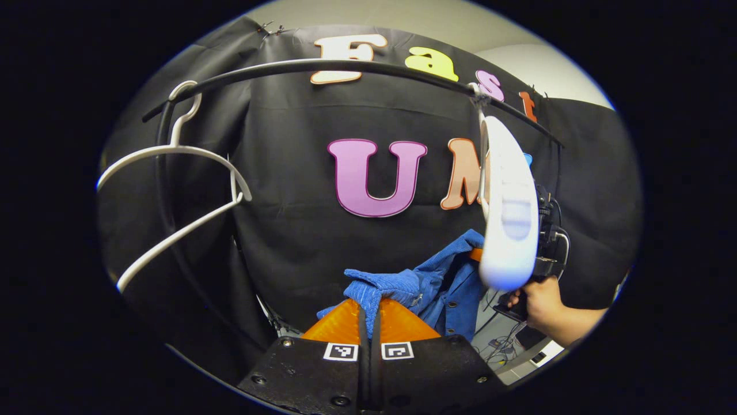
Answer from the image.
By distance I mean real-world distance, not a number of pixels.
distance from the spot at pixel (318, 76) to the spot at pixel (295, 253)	68 cm
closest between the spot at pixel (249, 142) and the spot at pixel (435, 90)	the spot at pixel (249, 142)
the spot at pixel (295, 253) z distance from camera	57 cm
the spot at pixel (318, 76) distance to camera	43 cm
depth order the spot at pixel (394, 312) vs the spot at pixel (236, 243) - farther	the spot at pixel (236, 243)
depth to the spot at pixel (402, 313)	10 cm
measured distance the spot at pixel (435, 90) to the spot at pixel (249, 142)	66 cm
